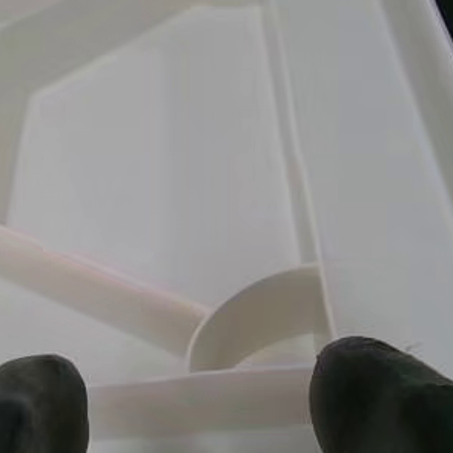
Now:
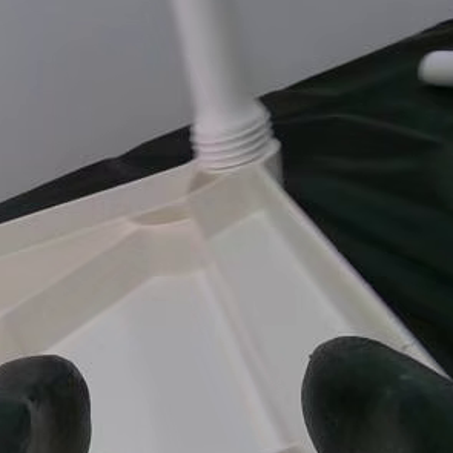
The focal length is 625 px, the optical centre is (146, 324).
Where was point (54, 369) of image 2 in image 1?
on the gripper
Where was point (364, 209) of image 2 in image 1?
out of view
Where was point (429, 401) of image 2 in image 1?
on the gripper
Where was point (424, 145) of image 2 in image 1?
out of view
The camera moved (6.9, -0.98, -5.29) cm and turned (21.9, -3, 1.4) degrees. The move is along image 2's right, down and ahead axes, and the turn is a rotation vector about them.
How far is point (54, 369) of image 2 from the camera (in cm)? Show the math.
Match in image 1: it moves with the camera, so can't triangulate
Estimated depth ≈ 9.4 cm
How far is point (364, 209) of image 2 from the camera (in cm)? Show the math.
Match in image 1: out of view, so can't triangulate
Estimated depth ≈ 35.4 cm
